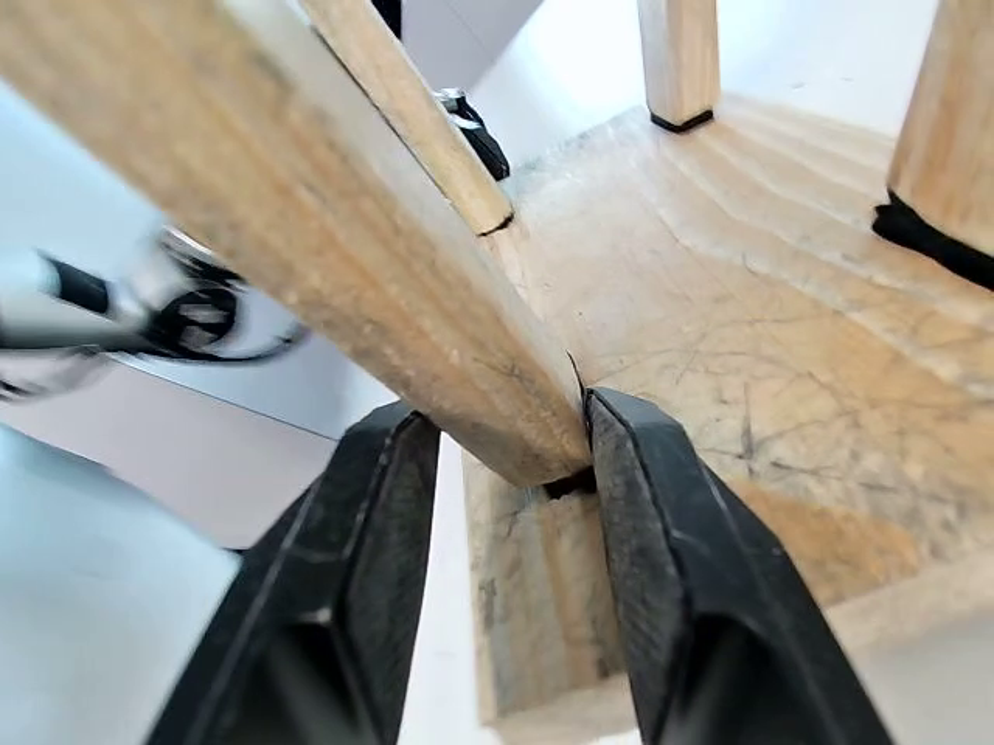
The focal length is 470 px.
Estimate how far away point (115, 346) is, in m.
0.306
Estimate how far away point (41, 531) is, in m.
0.204
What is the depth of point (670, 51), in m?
0.189
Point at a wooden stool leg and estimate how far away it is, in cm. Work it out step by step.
Location: (677, 27)
Endpoints: (645, 66), (718, 62)
Apparent size = sqrt((718 - 645)^2 + (66 - 62)^2) = 73 px
Real size ≈ 2.9 cm
Depth = focal length * real size / apparent size = 470 * 2.9 / 73 = 18.7 cm
